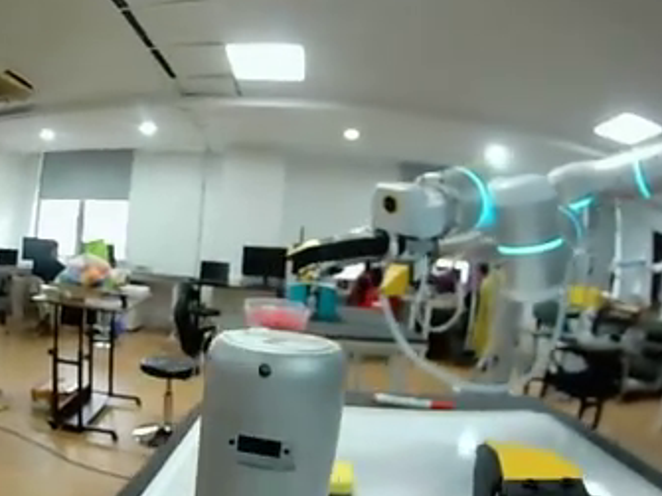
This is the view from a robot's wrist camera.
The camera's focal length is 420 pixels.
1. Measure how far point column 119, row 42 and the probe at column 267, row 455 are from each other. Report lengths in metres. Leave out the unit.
3.39
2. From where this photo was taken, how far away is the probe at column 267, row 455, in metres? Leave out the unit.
0.12
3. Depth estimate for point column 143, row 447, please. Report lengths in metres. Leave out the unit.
1.85
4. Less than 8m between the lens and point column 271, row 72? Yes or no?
yes
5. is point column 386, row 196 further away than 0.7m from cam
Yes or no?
no
